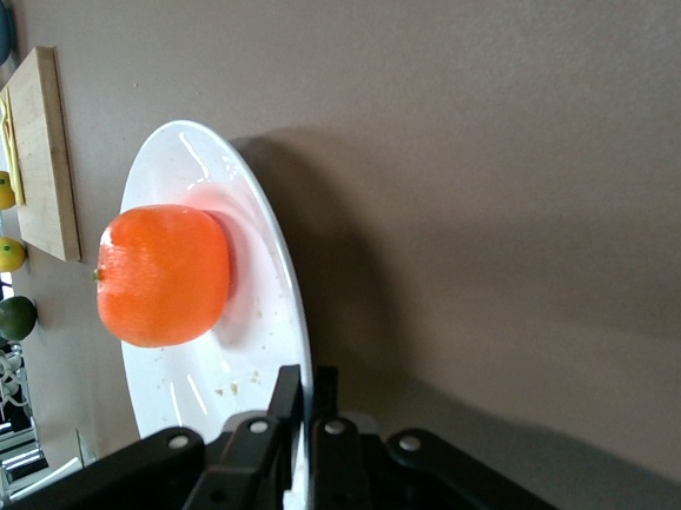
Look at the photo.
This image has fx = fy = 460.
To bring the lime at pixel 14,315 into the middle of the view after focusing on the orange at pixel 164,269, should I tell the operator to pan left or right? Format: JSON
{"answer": "left"}
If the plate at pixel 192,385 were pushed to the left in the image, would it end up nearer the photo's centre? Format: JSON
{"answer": "no"}
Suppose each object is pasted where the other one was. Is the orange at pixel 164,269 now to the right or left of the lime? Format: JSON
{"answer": "left"}
